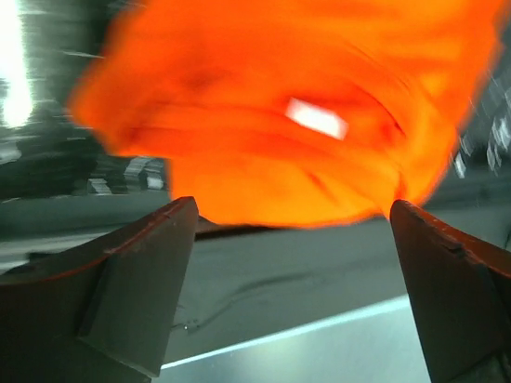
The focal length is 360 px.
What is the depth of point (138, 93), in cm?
16.6
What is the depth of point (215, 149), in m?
0.190
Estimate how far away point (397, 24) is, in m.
0.198
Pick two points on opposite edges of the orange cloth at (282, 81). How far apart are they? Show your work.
Real size ≈ 24.4 cm
Edge pixels: (82, 81), (481, 81)
Size in pixels = 481 − 82 = 399 px
